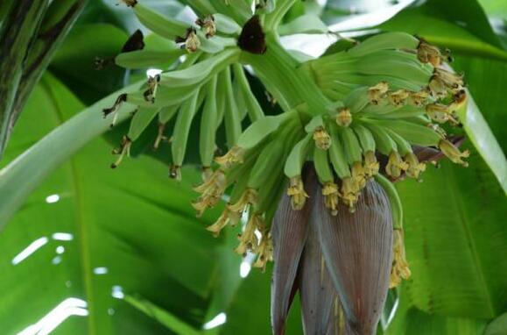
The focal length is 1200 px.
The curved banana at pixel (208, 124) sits 4.3 ft from the camera.
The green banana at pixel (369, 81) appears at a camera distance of 4.0 ft.
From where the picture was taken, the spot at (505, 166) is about 4.0 ft away.
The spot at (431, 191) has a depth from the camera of 4.7 ft.
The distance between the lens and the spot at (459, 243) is 4.7 ft.
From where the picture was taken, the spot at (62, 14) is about 3.9 ft away.
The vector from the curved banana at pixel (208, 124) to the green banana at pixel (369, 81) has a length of 0.6 ft.
